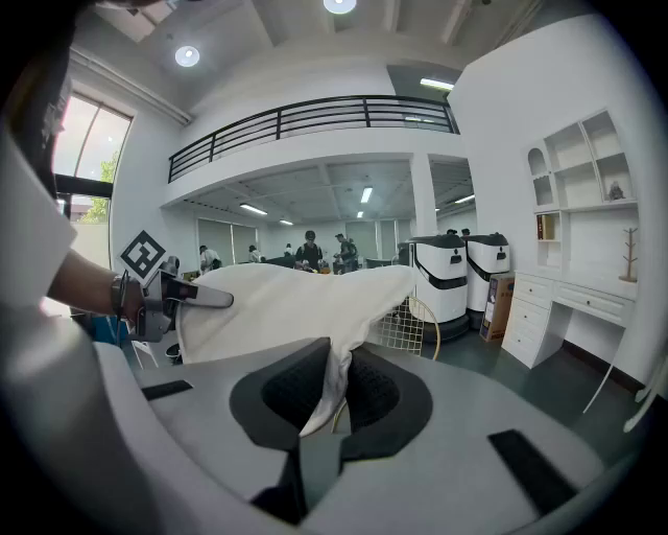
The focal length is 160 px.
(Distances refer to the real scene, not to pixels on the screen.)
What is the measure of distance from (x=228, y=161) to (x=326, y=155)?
5.767 feet

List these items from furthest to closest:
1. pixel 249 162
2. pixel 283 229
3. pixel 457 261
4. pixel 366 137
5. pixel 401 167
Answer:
pixel 283 229 > pixel 401 167 > pixel 249 162 > pixel 366 137 > pixel 457 261

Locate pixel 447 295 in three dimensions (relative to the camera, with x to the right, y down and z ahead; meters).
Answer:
(1.042, 0.301, 1.284)

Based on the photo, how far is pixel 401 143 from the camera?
188.1 cm

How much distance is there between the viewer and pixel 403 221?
20.328 ft

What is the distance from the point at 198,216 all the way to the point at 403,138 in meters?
5.360

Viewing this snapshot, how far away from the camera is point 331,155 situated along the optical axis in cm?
201.3

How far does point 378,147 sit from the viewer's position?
1927 mm

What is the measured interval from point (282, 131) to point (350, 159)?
134.0 cm

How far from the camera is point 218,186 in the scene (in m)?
2.451

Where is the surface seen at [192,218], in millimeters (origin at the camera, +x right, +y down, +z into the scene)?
(-4057, -1251, 3492)

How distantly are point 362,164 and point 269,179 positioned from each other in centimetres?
196.3

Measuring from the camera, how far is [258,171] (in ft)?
7.318

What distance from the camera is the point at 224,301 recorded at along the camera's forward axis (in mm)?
214

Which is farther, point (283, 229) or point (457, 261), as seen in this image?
point (283, 229)

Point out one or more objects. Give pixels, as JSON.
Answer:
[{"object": "fabric", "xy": [325, 393]}]

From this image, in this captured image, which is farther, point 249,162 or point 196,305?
point 249,162

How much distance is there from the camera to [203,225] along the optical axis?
392.0 cm
